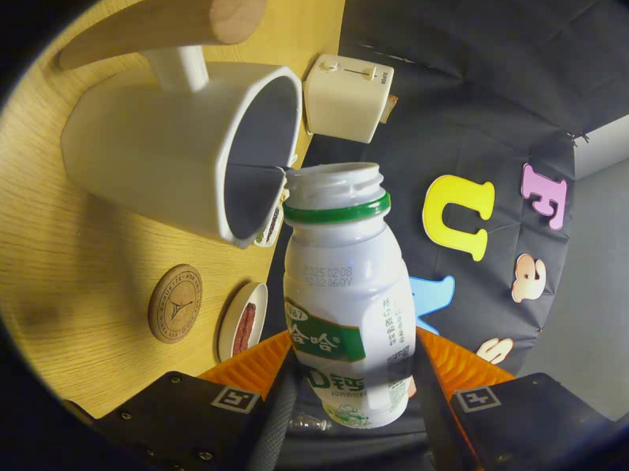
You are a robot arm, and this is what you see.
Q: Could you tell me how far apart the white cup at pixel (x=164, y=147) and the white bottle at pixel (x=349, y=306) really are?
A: Roughly 3.4 in.
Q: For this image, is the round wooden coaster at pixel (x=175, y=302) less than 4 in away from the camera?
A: No.
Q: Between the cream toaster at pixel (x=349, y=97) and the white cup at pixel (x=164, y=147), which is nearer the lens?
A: The white cup.
